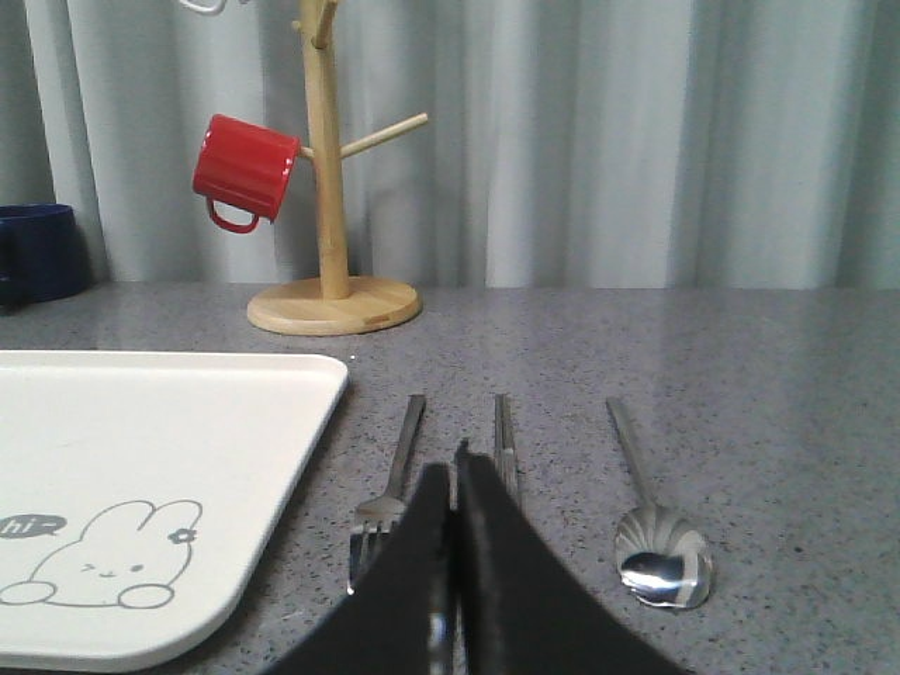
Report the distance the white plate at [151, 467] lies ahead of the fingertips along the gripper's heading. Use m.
around 0.207 m
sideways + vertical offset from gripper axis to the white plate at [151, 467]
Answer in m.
left: 0.154 m, down: 0.123 m
